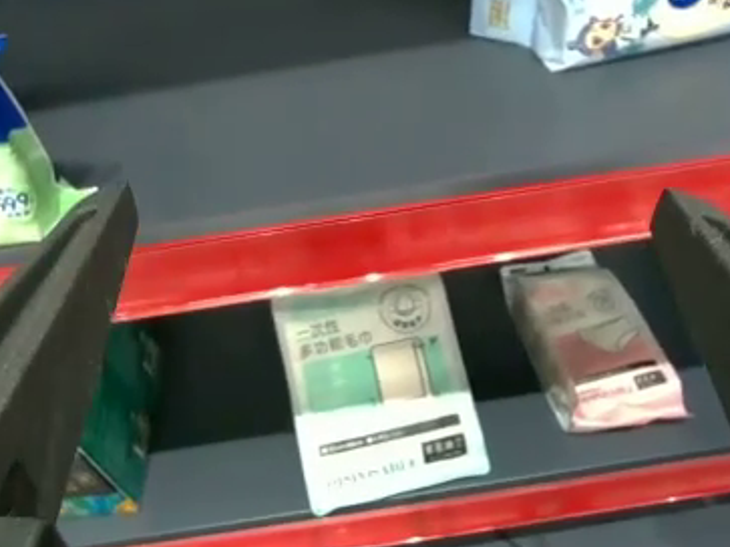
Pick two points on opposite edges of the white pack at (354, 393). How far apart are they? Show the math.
Physical span: about 16.2 cm
Opposite edges: (295, 407), (463, 370)
Apparent span = sqrt((463 - 295)^2 + (407 - 370)^2) = 172 px
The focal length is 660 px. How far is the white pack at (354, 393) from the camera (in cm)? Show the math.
Depth = focal length * physical span / apparent span = 660 * 16.2 / 172 = 62.2 cm
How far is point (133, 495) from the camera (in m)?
0.619
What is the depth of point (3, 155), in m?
0.311
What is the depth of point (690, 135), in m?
0.347
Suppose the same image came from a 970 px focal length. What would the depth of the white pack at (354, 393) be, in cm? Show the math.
Depth = focal length * physical span / apparent span = 970 * 16.2 / 172 = 91.4 cm
